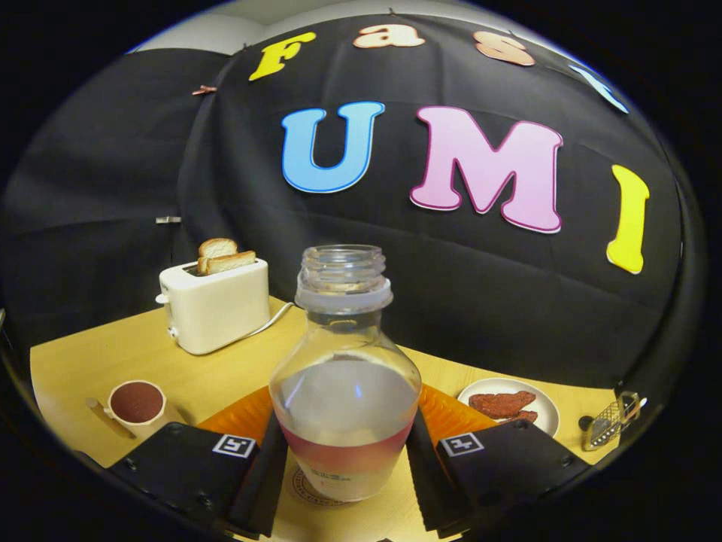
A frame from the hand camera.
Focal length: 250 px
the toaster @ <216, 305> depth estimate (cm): 37.8
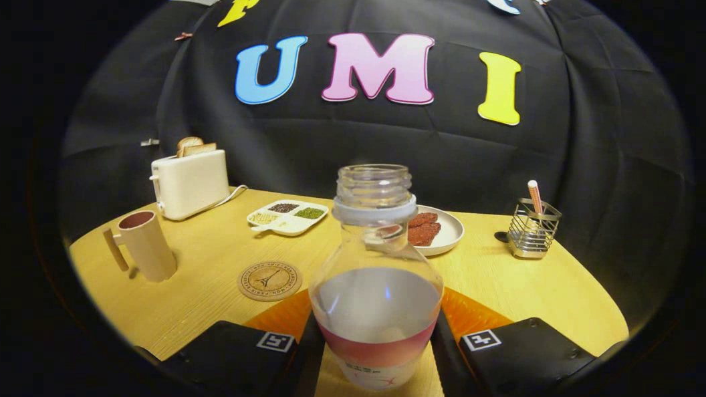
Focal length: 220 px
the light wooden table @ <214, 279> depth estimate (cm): 24.0
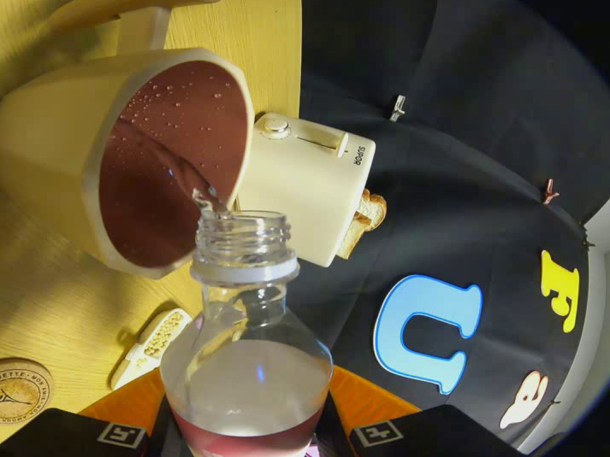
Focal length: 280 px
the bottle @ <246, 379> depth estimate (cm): 7.4
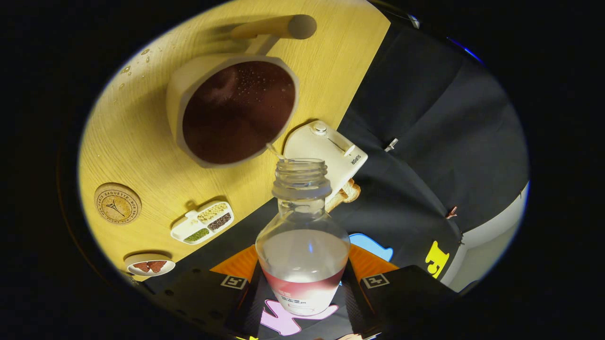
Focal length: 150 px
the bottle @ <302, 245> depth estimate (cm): 8.2
